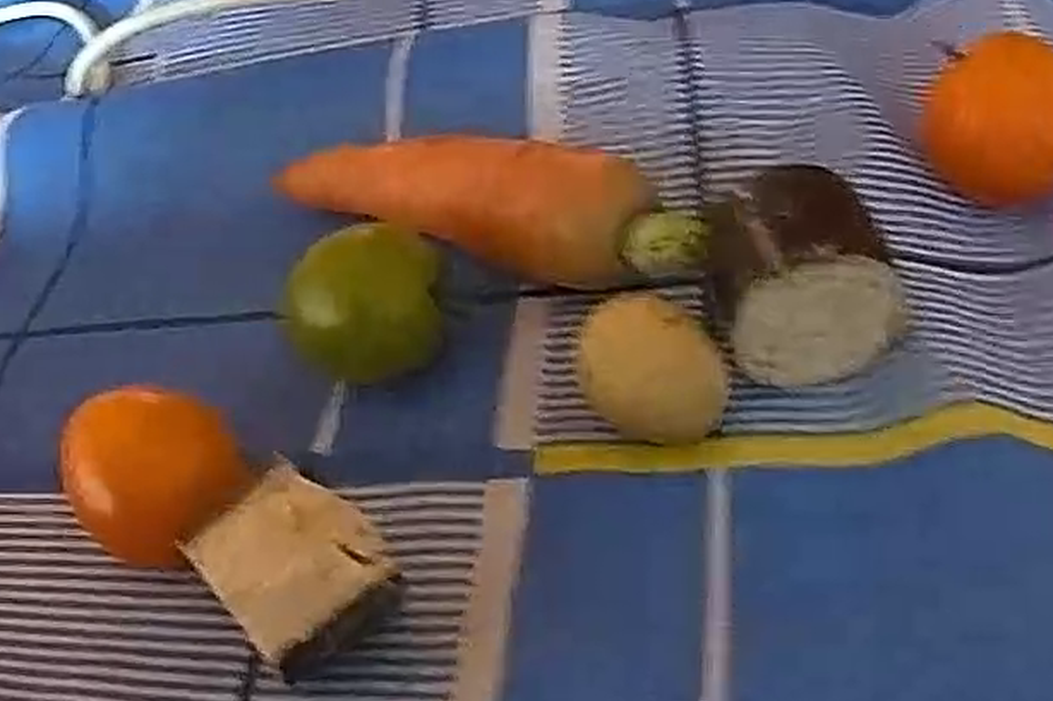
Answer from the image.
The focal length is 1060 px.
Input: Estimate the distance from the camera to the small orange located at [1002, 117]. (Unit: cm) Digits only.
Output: 19.1
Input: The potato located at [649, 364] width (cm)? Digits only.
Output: 2.7
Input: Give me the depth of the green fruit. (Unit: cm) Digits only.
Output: 20.6
